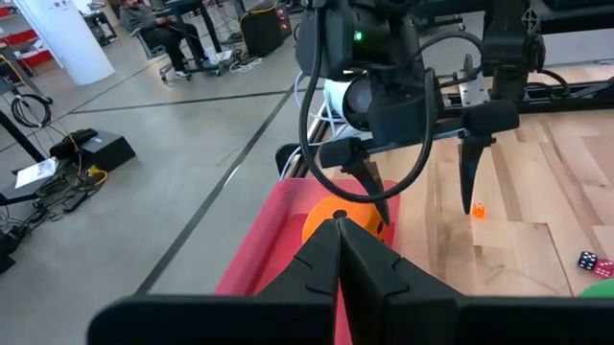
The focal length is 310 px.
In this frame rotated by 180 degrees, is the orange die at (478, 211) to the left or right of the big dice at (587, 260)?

Right.

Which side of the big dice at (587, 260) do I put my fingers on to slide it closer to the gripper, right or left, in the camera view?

Right.

